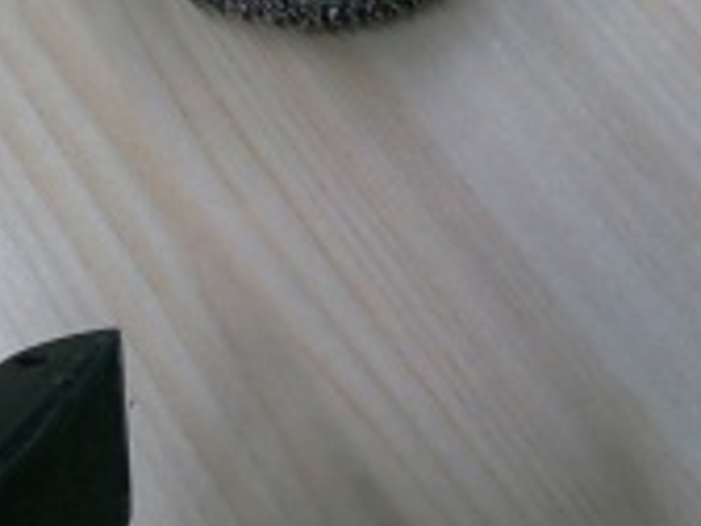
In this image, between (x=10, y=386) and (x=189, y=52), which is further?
(x=189, y=52)

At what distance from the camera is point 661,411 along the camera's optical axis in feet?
0.424

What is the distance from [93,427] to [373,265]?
2.36 inches

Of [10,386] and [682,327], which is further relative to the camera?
[682,327]

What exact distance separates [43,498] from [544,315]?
0.081m

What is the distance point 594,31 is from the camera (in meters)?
0.143

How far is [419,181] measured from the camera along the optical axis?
13.9 centimetres

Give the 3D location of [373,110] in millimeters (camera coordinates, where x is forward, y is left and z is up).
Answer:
(142, -4, 23)

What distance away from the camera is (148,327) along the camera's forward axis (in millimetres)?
135

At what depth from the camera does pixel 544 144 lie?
13.9 cm

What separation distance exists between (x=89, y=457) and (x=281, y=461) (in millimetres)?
49

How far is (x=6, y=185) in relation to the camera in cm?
14.1

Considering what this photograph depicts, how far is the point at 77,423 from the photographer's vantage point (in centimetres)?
8.2

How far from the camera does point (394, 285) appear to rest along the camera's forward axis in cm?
13.5

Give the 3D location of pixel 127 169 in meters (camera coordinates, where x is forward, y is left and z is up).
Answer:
(0.141, 0.034, 0.014)

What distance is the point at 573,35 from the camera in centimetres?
14.3

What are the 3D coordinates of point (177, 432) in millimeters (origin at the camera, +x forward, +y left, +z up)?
(131, 25, -25)

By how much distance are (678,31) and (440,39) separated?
3.7 cm
